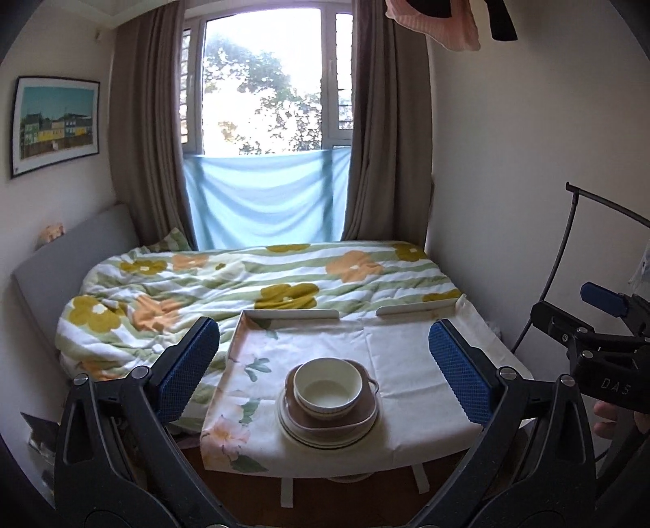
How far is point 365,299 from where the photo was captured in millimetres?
1073

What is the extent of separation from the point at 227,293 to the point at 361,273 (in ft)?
2.156

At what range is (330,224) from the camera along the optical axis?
5.948 ft

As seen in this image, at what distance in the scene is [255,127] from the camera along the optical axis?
1.532 meters

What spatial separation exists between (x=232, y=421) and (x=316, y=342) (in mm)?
288

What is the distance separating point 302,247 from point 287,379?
3.617 ft

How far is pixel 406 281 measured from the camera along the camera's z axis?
1.175 m

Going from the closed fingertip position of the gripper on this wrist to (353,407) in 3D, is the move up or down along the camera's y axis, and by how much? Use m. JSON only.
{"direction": "down", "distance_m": 0.223}

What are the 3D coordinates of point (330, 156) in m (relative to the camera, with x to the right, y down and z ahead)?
(0.026, -0.625, 1.633)

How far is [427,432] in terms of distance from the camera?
345mm

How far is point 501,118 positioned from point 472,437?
1.132 metres

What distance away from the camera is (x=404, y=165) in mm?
1493

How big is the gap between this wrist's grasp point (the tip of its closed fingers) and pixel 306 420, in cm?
30.6

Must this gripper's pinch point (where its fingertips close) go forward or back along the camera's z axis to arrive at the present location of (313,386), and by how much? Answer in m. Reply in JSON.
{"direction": "forward", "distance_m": 0.277}

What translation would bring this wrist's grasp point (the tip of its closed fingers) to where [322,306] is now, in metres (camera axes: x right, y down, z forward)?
(-0.019, 0.202, 0.876)

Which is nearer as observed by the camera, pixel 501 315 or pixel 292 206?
pixel 501 315

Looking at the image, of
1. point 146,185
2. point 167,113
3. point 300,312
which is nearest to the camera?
point 300,312

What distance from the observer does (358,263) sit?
1328mm

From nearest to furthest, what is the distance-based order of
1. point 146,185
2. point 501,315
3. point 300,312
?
point 300,312 → point 501,315 → point 146,185

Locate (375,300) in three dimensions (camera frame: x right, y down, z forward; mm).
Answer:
(214, 229, 1079)

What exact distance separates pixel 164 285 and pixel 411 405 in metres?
1.153

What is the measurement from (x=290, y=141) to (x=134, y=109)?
116.9 cm

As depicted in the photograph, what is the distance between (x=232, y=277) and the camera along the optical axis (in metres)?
1.201

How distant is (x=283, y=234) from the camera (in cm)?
178.6

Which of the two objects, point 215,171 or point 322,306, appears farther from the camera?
point 215,171

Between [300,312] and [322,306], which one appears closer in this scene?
[300,312]

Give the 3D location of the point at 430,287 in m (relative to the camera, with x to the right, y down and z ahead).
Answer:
(0.496, 0.188, 1.119)
